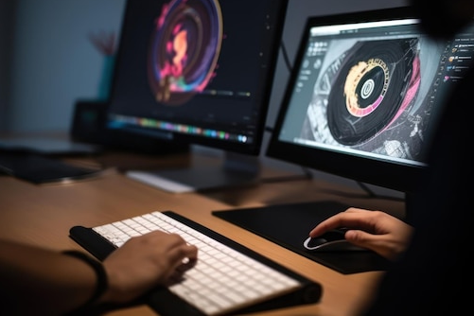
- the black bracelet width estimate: 5.8 centimetres
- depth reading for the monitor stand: 160.2 centimetres
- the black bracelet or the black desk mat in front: The black bracelet
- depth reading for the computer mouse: 111.0 centimetres
